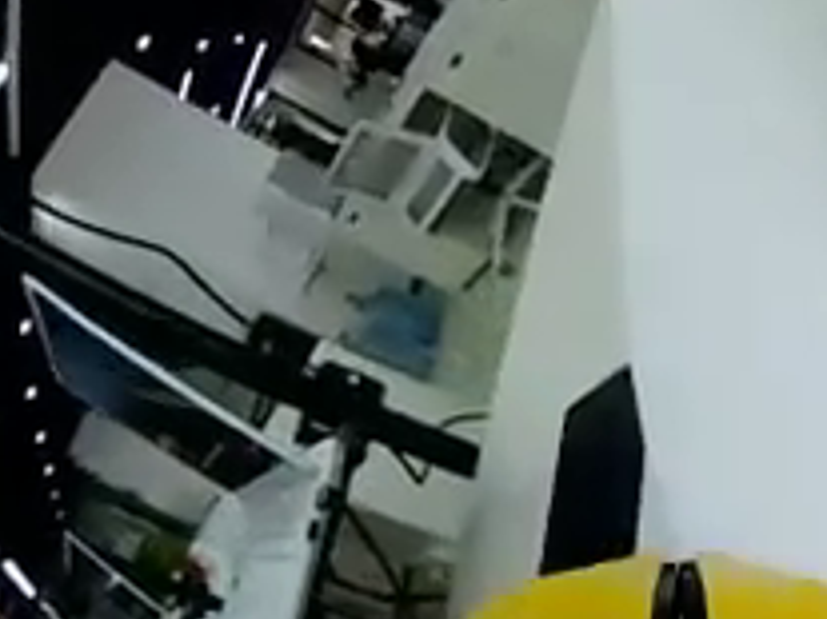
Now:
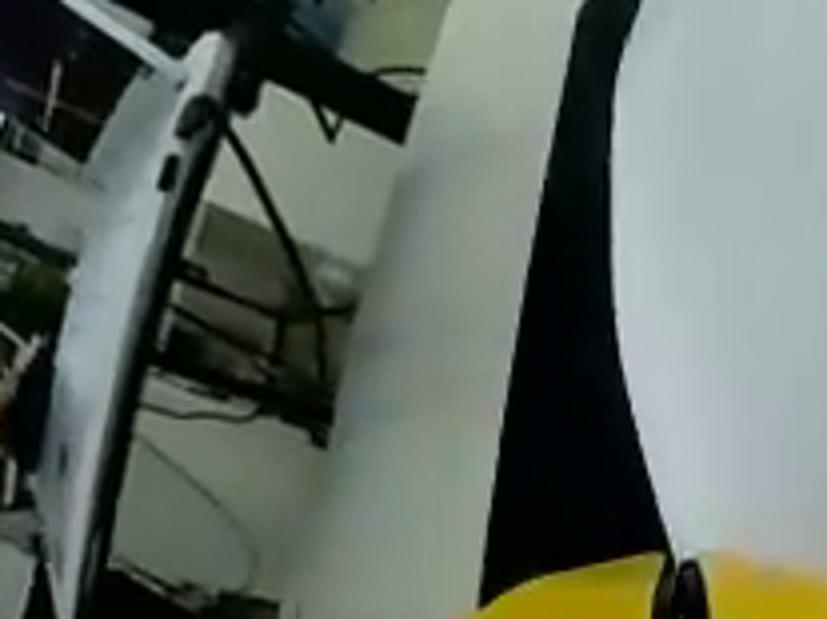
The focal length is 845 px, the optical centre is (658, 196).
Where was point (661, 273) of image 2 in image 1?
hidden
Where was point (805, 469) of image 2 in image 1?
out of view
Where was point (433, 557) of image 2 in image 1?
out of view
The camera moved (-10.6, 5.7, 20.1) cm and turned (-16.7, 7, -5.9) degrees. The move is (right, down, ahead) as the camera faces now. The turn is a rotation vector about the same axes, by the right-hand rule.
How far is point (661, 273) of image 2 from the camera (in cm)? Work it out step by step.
Same point in image 1: hidden, so can't triangulate
Estimated depth ≈ 24.8 cm
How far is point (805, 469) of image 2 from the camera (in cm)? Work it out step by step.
Same point in image 1: out of view, so can't triangulate
Estimated depth ≈ 18.2 cm
